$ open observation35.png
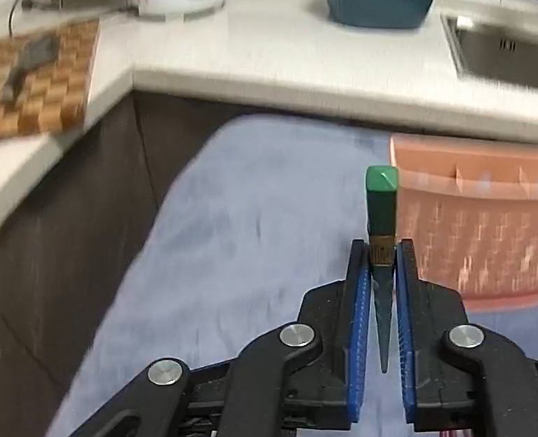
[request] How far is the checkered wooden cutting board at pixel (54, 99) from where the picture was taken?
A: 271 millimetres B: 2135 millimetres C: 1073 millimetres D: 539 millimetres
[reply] D
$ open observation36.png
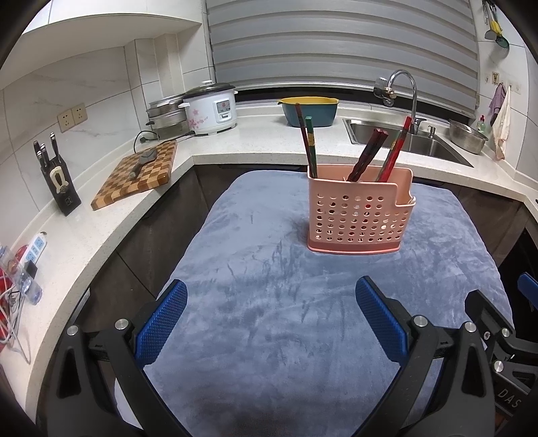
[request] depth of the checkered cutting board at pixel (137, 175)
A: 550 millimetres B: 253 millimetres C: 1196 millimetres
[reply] A
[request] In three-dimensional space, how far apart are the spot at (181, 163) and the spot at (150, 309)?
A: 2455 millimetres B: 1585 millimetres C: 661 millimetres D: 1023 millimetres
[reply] C
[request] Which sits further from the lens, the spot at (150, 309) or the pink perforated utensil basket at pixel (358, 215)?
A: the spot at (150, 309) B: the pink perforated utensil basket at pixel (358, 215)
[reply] B
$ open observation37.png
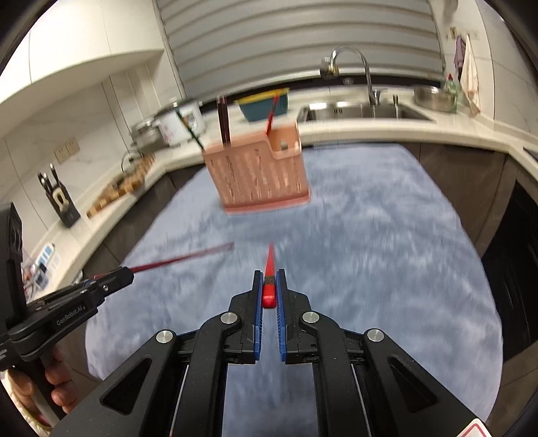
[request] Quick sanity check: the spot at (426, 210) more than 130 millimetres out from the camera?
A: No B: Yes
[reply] B
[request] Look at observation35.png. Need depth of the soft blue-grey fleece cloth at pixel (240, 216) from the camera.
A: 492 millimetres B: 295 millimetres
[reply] A
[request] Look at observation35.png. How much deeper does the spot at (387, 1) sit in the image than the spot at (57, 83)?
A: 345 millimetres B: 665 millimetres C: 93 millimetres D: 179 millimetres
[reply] D
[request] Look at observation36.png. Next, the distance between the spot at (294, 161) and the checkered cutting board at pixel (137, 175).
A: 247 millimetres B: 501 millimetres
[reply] B
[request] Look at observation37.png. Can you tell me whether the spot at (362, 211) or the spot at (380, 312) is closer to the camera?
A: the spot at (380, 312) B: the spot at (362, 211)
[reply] A
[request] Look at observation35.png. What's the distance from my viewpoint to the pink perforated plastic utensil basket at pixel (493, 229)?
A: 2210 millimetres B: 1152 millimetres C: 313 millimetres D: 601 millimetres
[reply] C
